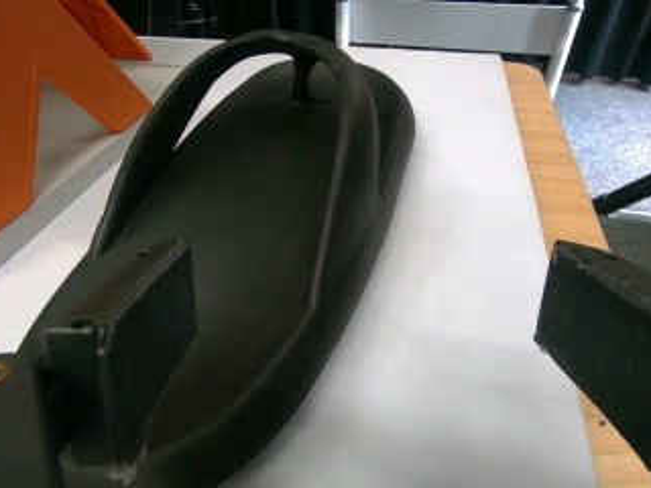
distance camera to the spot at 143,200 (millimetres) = 185
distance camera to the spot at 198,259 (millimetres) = 162
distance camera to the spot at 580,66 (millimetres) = 1709
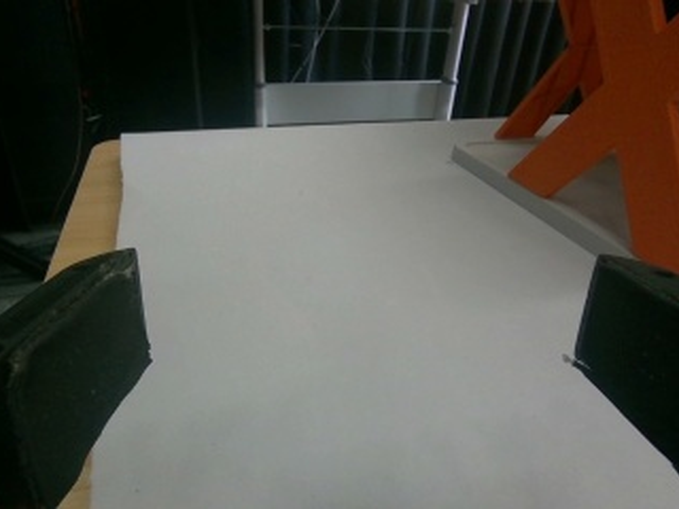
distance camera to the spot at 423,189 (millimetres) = 336
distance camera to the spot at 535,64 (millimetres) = 2083
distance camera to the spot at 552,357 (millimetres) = 194
